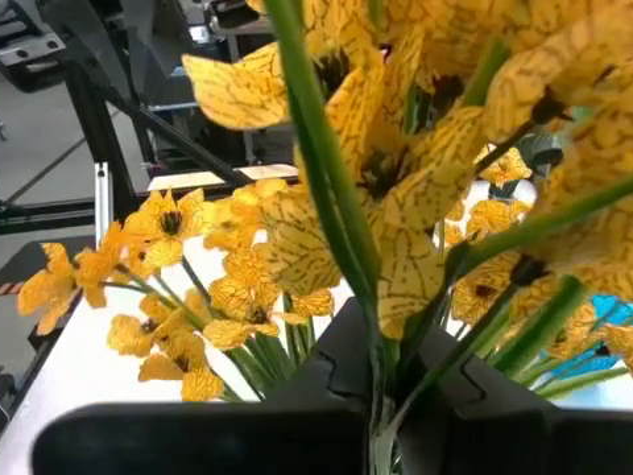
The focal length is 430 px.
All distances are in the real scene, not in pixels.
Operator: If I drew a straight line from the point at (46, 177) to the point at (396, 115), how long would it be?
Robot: around 3777 mm
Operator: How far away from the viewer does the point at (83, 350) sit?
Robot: around 484 mm
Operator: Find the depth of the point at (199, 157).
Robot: around 717 mm
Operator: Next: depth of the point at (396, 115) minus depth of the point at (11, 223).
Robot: around -671 mm
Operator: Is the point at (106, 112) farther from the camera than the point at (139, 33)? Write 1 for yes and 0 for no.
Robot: 1
